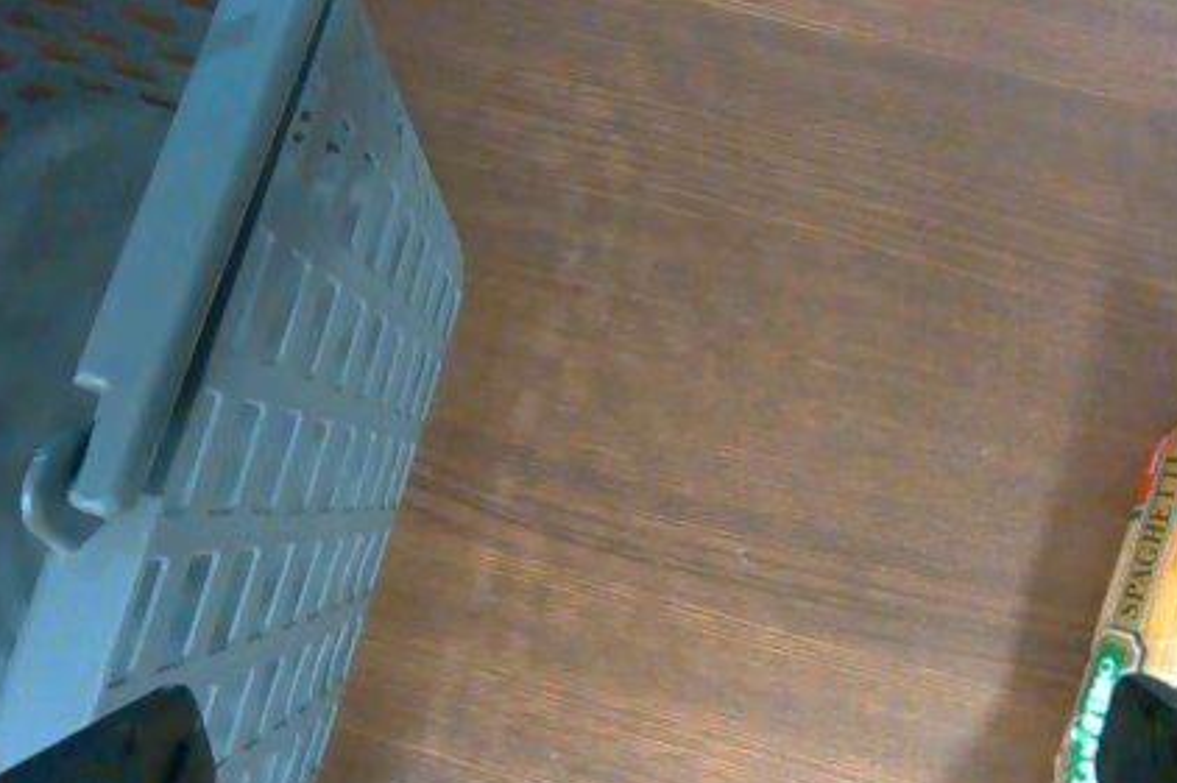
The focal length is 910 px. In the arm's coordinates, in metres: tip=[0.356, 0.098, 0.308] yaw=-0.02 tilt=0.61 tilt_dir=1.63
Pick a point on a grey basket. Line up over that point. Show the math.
Grey basket: at (104, 199)
Where the gripper would land: (697, 594)
Offset right in the image ≈ -0.280 m
Offset up in the image ≈ 0.178 m
Image right, in the arm's axes = (cos(yaw), sin(yaw)) = (cos(-0.02), sin(-0.02)) = (1.000, -0.020)
Image up, in the arm's axes = (-sin(yaw), cos(yaw)) = (0.020, 1.000)
Move = offset right × image right + offset up × image up = -0.280 × (1.000, -0.020) + 0.178 × (0.020, 1.000) = (-0.276, 0.184) m
Target = tip + move = (0.356, 0.098) + (-0.276, 0.184) = (0.080, 0.282) m
Distance to move = √((-0.276)² + 0.184²) = 0.332 m
Lined up already (within 0.02 m)? 0.332 ≥ 0.02, so no
